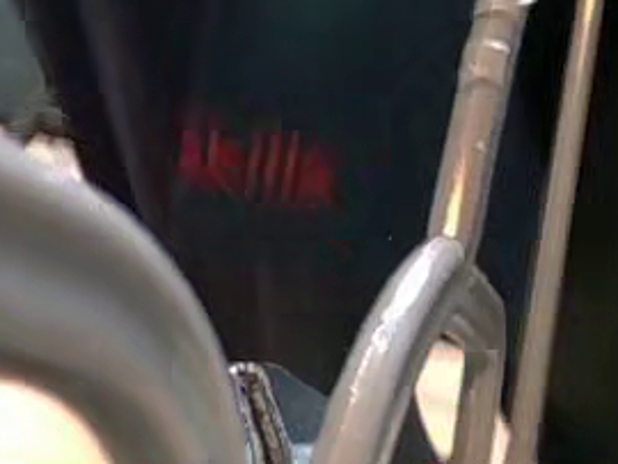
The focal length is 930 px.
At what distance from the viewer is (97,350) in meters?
0.058

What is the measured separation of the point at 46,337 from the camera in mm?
56

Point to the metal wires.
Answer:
(358,437)

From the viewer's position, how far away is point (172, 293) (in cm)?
6.4

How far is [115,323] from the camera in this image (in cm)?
5.9

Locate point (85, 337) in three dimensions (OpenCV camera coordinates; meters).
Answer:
(-0.014, 0.007, 0.057)

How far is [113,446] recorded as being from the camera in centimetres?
6.2

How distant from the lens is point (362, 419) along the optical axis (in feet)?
0.230

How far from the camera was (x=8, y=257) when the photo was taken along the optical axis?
0.055 meters

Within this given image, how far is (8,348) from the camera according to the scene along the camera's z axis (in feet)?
0.182
